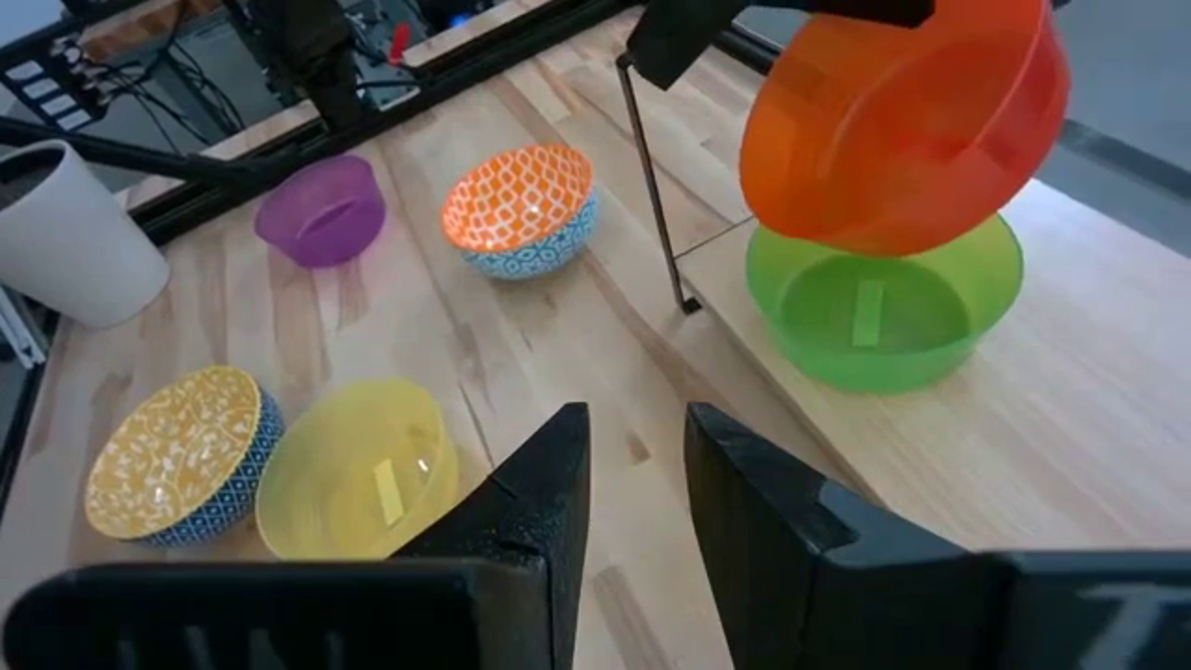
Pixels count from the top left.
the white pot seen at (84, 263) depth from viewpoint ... 542 millimeters
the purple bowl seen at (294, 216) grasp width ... 111 millimeters
